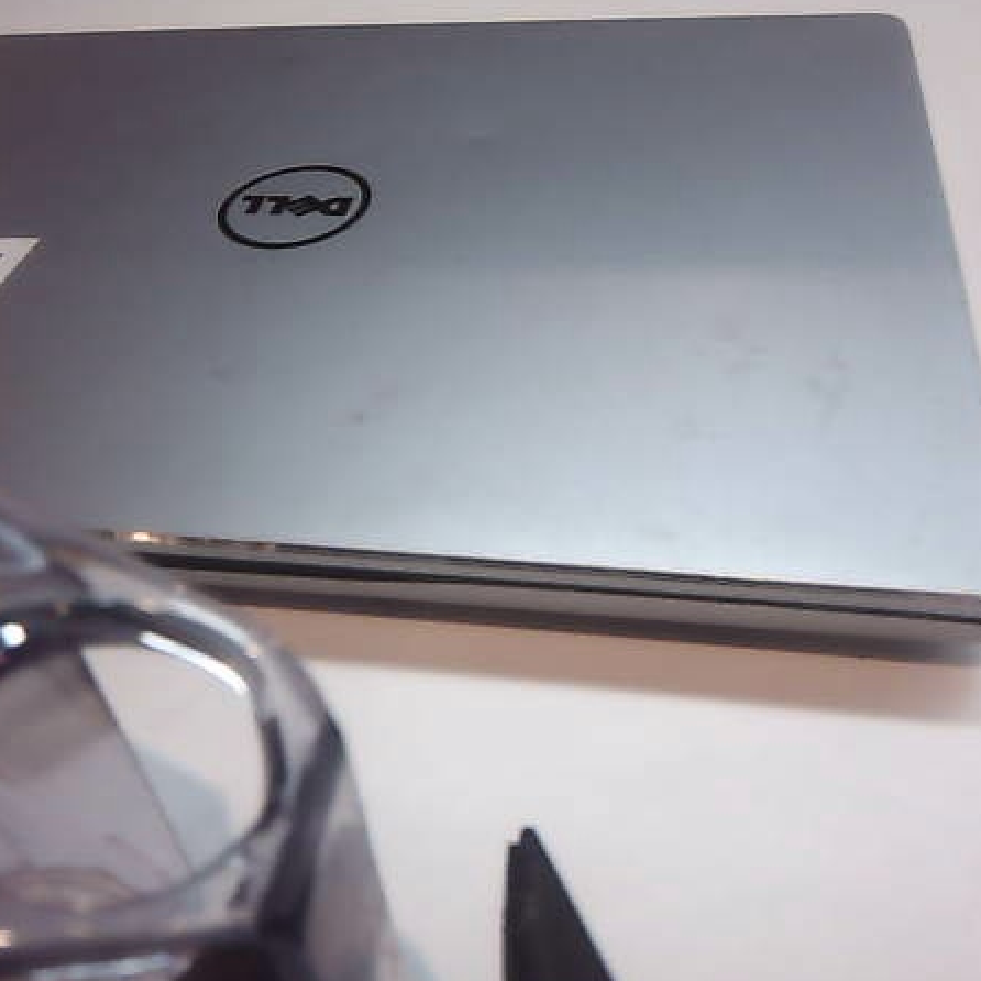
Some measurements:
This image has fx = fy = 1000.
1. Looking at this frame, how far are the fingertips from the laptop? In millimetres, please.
Approx. 144 millimetres
